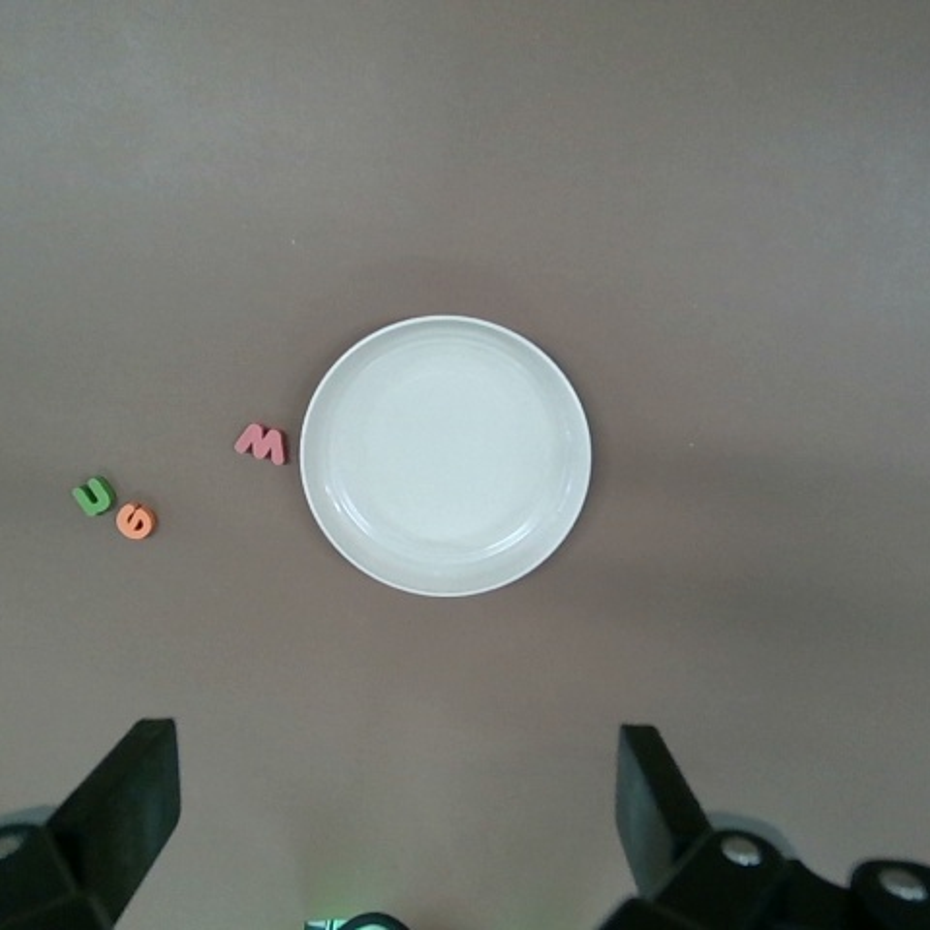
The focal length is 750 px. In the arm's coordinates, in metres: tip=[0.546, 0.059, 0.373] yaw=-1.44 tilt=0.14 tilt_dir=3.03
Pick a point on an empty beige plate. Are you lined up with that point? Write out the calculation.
Empty beige plate: pixel (448, 456)
Where the gripper would land: (450, 423)
Gap right in the picture ≈ -0.002 m
Gap up in the picture ≈ -0.024 m
Picture right, in the arm's axes = (cos(yaw), sin(yaw)) = (cos(-1.44), sin(-1.44)) = (0.130, -0.991)
Picture up, in the arm's axes = (-sin(yaw), cos(yaw)) = (0.991, 0.130)
Move = gap right * picture right + gap up * picture up = -0.002 * (0.130, -0.991) + (-0.024) * (0.991, 0.130) = (-0.024, -0.001) m
Goal = tip + move = (0.546, 0.059) + (-0.024, -0.001) = (0.522, 0.058) m
Length of the move = sqrt((-0.024)^2 + (-0.001)^2) = 0.024 m
Lined up (within 0.02 m)? 0.024 >= 0.02, so no
